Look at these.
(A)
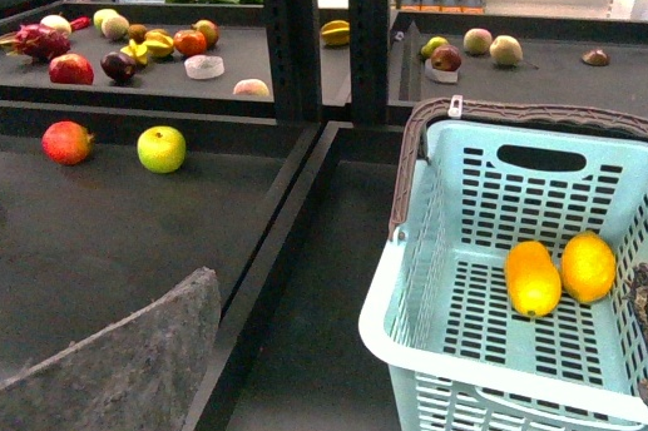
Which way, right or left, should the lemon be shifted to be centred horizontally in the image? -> left
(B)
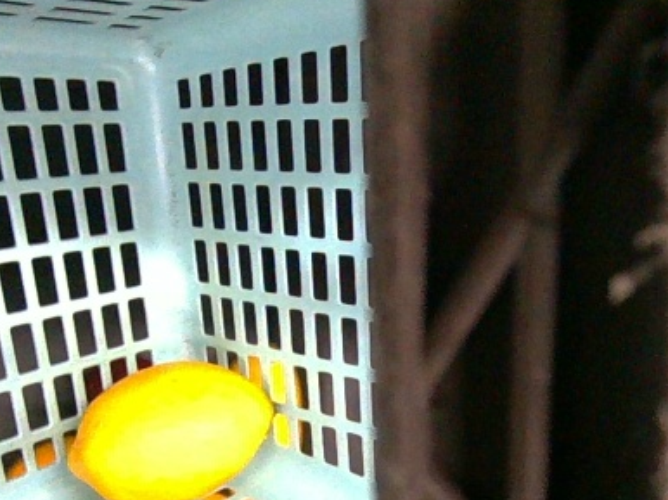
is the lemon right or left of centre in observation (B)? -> left
